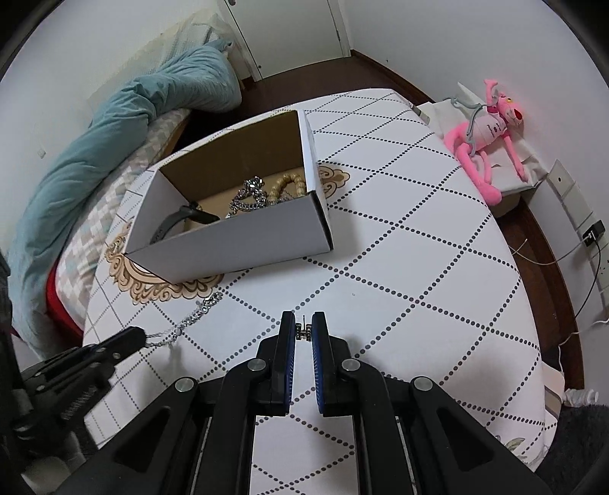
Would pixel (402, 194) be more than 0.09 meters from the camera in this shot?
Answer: yes
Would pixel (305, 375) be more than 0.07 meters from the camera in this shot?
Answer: yes
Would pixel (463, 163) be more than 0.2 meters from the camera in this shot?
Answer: yes
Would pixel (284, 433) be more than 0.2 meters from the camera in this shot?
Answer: no
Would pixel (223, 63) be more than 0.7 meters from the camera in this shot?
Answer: yes
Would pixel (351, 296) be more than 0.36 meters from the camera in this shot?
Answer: no
